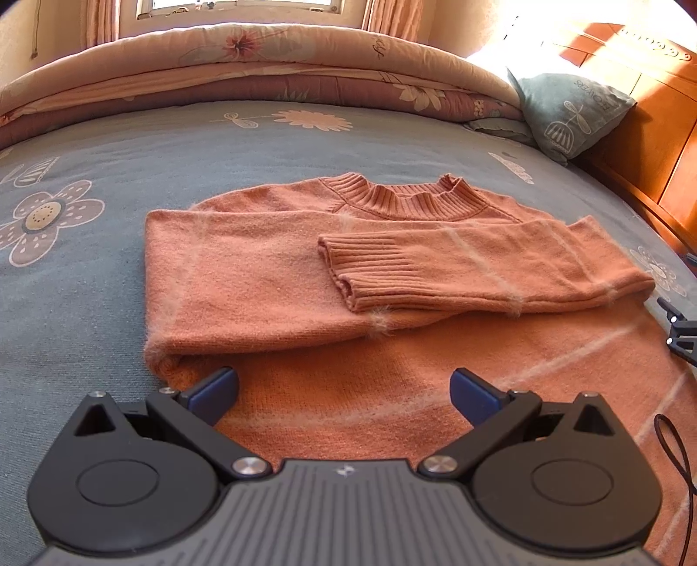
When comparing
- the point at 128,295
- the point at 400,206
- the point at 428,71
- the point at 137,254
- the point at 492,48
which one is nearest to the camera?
the point at 128,295

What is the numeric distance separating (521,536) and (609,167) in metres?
1.119

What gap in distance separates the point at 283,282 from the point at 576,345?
0.228 metres

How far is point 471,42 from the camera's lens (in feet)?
4.653

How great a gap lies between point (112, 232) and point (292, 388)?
0.218 meters

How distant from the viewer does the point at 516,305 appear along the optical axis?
21.6 cm

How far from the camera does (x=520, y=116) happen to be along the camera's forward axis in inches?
32.33

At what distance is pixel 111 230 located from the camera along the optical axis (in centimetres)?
23.0

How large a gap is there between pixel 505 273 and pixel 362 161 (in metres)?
0.254

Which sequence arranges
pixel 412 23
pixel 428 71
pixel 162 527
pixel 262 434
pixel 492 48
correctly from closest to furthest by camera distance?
pixel 162 527 → pixel 262 434 → pixel 428 71 → pixel 492 48 → pixel 412 23

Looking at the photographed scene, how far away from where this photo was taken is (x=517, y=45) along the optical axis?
0.822 m

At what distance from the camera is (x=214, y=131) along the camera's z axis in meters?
0.434

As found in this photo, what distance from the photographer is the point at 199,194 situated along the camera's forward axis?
0.935 ft

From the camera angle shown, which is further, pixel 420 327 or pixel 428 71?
pixel 428 71

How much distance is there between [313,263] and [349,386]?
0.092m

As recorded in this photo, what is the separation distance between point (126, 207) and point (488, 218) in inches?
15.20

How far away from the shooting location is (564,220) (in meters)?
0.408

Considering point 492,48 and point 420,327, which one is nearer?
point 420,327

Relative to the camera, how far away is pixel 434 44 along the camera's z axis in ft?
5.842

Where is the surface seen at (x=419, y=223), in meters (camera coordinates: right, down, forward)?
(0.068, -0.064, 0.286)

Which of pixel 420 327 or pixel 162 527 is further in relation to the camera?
pixel 420 327

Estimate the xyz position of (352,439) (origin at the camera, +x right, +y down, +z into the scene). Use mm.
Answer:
(4, 68, 142)

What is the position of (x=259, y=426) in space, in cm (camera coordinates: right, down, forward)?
(-3.9, 6.1, 13.6)
